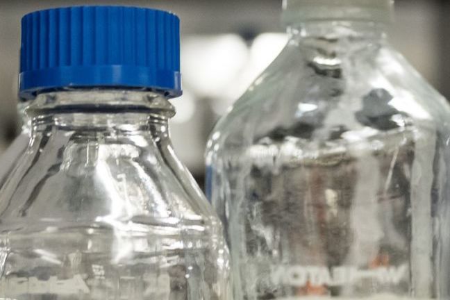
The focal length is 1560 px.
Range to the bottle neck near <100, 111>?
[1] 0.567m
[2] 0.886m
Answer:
[1] 0.567m
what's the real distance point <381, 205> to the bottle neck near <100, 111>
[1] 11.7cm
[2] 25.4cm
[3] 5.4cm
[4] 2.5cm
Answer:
[1] 11.7cm
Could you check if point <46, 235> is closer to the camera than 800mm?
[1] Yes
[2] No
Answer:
[1] Yes
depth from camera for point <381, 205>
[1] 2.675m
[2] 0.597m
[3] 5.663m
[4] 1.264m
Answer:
[2] 0.597m
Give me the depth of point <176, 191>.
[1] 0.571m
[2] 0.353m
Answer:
[1] 0.571m
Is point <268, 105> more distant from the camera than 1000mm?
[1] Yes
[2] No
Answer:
[2] No
